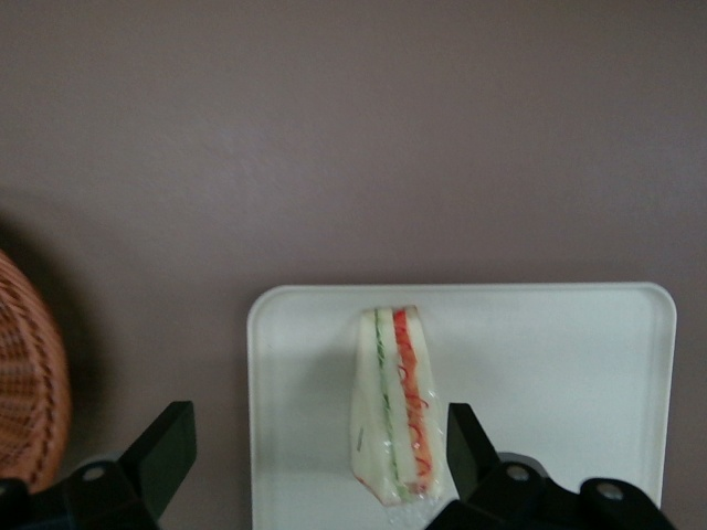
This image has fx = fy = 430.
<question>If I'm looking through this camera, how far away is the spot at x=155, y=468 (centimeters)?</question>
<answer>roughly 11.9 centimeters</answer>
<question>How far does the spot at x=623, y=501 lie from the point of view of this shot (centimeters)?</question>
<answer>roughly 9.1 centimeters</answer>
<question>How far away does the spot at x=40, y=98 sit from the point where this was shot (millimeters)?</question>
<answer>roughly 319 millimeters</answer>
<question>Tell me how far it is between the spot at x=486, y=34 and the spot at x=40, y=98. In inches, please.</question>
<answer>roughly 13.8 inches</answer>
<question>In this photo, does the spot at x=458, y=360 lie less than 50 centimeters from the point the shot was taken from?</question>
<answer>yes</answer>
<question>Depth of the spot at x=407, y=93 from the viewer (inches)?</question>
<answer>roughly 13.6 inches</answer>
